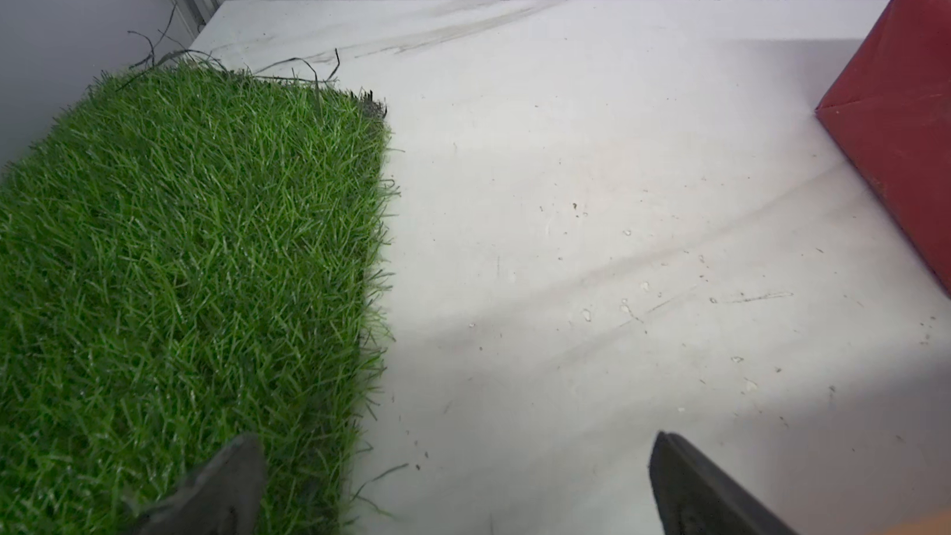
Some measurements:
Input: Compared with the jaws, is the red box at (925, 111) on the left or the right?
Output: Right
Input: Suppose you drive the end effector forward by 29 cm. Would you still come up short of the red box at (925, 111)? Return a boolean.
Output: False
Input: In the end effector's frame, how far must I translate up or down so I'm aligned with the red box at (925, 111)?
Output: 5.2 cm up
